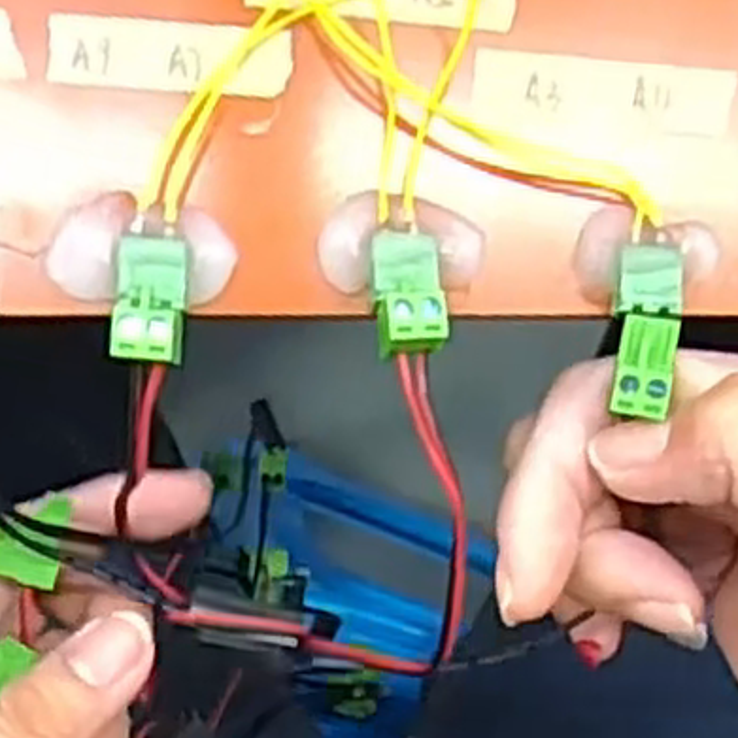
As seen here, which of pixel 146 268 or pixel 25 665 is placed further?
pixel 25 665

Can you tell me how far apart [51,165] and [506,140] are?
0.084m

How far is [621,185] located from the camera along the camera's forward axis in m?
0.254

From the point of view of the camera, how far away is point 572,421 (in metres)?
0.250

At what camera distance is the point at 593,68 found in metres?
0.257

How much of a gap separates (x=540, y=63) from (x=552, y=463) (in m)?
0.076

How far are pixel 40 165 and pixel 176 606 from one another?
111 millimetres

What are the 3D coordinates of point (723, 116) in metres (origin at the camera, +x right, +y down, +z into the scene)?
(0.069, -0.049, 0.256)

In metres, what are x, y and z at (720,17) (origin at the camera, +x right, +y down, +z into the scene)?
(0.068, -0.068, 0.259)

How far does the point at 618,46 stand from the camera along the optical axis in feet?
0.851

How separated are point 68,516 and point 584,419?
4.52 inches

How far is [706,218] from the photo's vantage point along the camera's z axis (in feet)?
0.835

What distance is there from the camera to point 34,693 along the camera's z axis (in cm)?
27.6

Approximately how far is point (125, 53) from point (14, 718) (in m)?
0.134

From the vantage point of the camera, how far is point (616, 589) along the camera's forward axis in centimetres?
25.1

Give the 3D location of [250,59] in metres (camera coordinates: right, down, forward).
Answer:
(-0.021, -0.056, 0.253)

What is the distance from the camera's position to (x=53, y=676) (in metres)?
0.279

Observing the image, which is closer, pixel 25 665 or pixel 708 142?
pixel 708 142

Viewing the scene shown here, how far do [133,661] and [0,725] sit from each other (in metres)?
0.029

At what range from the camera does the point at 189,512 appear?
0.991 feet

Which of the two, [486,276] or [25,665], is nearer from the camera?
[486,276]
